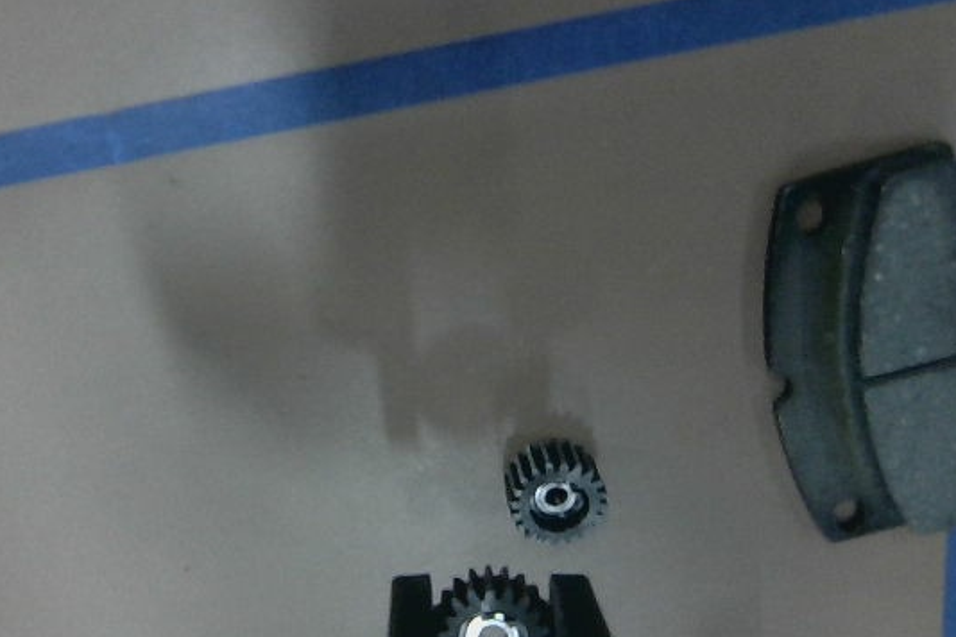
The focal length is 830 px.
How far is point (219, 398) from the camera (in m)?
0.18
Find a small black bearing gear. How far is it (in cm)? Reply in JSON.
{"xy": [554, 487], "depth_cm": 18.4}
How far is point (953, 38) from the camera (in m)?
0.16
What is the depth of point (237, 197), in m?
0.17
